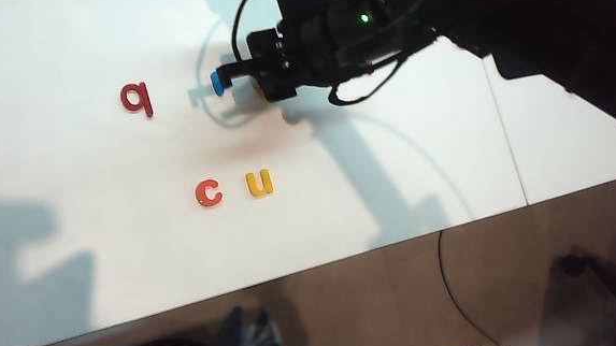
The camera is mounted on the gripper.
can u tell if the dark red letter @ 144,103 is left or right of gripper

Left

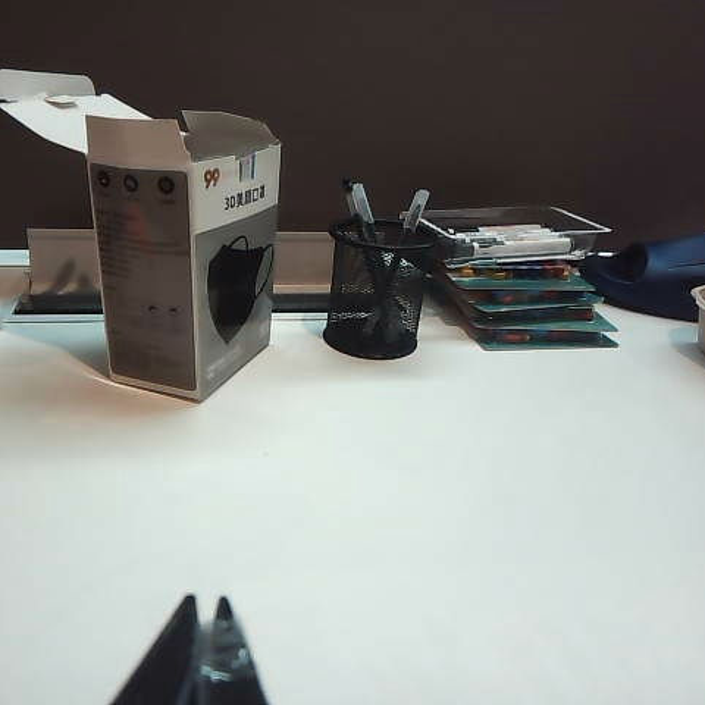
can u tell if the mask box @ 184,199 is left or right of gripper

Left

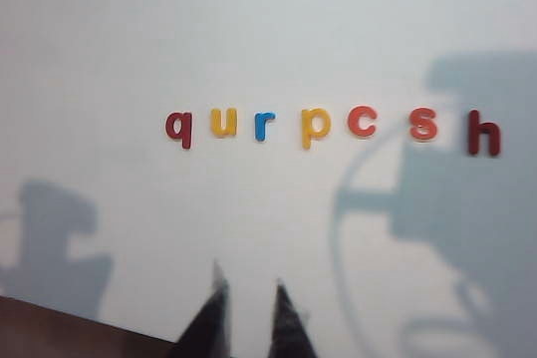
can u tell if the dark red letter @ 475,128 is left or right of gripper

Right

